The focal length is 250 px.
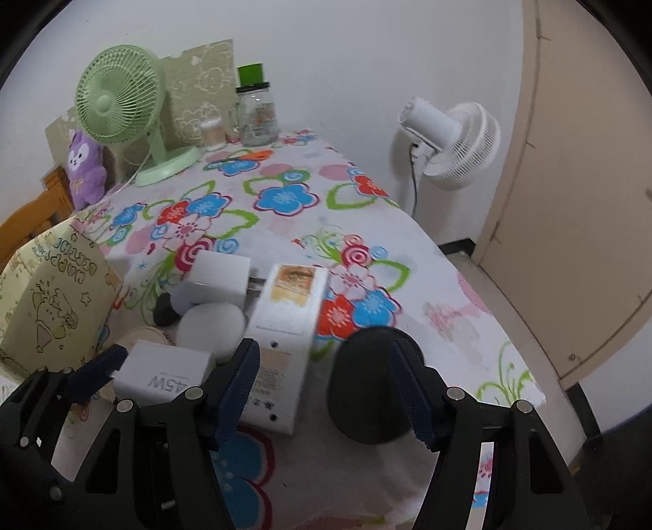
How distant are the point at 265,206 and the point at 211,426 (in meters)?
0.264

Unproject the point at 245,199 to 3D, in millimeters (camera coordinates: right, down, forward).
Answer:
(-101, -104, 305)

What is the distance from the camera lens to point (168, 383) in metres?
0.107

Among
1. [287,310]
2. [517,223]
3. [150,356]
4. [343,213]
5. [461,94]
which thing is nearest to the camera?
[150,356]

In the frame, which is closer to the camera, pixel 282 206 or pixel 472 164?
pixel 282 206

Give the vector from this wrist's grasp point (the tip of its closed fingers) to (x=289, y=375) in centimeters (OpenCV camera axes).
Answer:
(-2.0, 1.7, 0.4)

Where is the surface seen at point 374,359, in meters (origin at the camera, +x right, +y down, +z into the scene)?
(0.027, 0.043, 0.127)

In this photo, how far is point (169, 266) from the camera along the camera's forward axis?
0.227m

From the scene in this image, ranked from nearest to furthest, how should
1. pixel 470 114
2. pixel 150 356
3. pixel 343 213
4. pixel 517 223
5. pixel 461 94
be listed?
pixel 150 356 → pixel 343 213 → pixel 470 114 → pixel 461 94 → pixel 517 223

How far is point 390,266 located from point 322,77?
591mm

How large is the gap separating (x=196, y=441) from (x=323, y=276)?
5.80 inches

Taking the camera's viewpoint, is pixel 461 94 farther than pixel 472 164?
Yes

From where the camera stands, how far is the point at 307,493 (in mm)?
101

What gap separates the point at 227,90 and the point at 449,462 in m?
0.706

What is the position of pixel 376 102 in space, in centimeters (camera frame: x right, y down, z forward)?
(15.2, -51.1, 58.3)

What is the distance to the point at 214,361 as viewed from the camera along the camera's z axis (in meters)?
0.135

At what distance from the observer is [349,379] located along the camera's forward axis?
0.128m

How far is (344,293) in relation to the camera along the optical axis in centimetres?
19.6

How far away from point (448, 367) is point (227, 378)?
0.138 meters

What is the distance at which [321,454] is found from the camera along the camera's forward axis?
0.118 metres

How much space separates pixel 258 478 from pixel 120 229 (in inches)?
15.31

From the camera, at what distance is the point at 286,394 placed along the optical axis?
4.93 inches

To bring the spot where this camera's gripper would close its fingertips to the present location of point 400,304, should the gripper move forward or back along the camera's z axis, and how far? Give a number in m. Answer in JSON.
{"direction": "forward", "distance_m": 0.058}

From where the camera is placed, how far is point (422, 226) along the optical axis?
102.3cm

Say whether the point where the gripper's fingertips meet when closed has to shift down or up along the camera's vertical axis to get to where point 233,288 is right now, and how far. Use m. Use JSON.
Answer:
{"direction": "up", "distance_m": 0.030}

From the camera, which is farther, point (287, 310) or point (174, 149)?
point (174, 149)

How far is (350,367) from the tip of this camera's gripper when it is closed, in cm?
1.7
